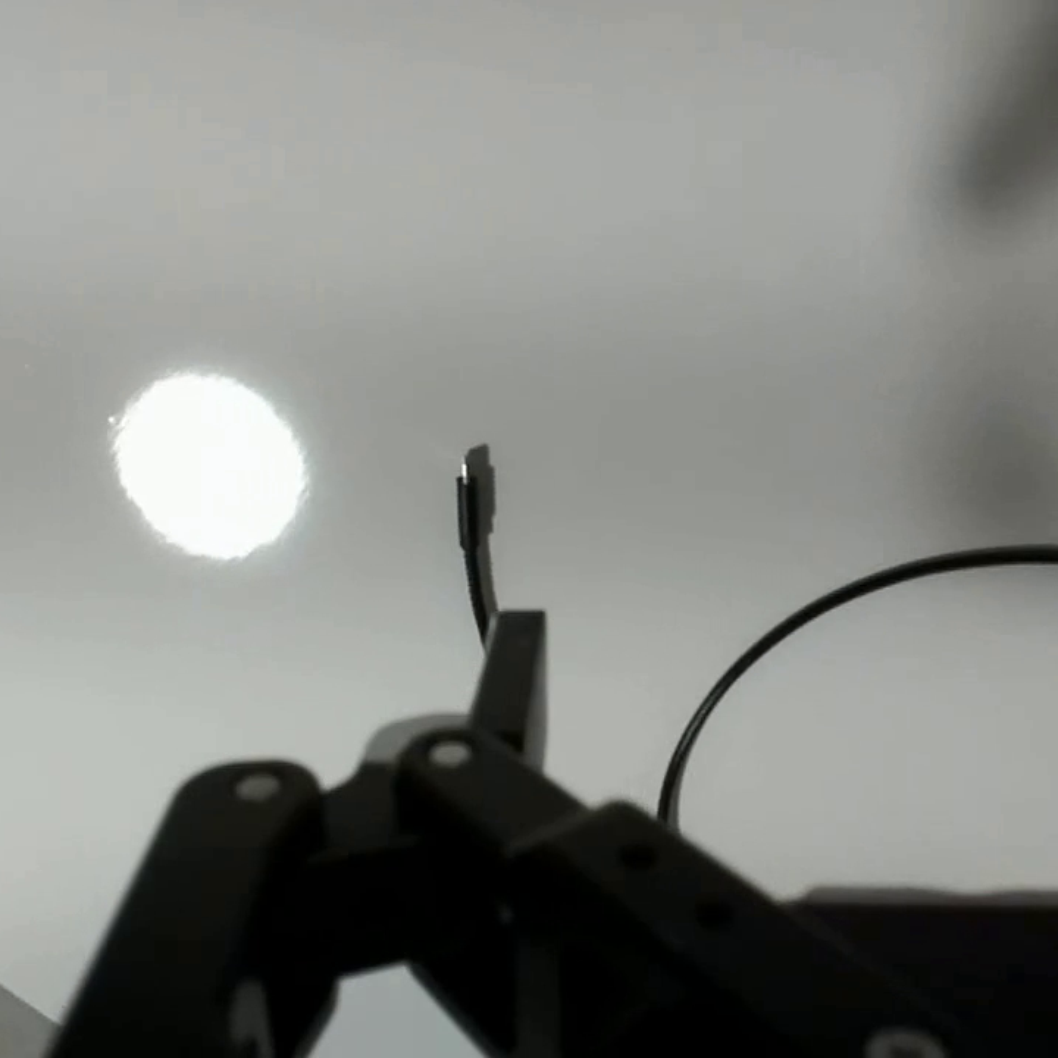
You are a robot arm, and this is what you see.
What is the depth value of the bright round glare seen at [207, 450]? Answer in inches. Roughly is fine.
12 in.

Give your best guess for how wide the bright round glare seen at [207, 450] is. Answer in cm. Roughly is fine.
5 cm.

